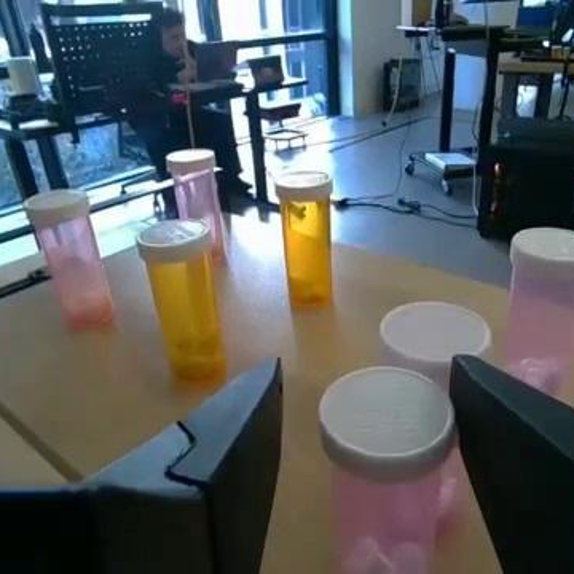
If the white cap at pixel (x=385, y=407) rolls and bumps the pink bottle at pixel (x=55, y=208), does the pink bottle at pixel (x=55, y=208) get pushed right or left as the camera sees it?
Left.
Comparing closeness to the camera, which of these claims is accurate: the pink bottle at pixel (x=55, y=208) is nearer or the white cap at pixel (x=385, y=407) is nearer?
The white cap is nearer.
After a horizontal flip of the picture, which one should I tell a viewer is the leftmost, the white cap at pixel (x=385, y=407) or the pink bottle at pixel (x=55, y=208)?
The white cap.
